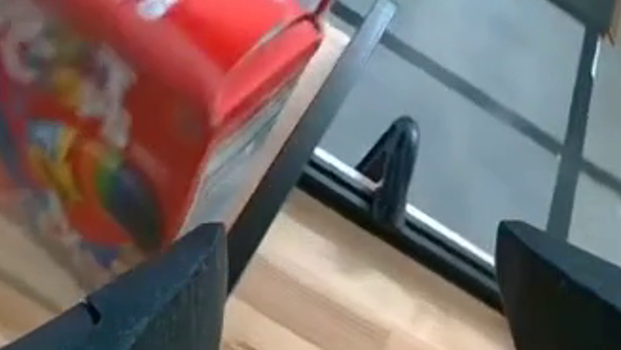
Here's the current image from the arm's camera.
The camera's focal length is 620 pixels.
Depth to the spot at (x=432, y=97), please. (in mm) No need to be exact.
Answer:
1904
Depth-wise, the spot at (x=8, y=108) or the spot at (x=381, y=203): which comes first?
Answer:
spot at (x=8, y=108)
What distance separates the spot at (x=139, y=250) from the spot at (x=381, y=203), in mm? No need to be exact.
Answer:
287
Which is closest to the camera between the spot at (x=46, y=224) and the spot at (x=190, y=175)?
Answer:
spot at (x=190, y=175)
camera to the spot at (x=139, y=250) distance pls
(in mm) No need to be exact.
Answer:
171
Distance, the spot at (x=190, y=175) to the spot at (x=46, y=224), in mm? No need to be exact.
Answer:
82
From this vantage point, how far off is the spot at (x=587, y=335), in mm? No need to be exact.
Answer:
77
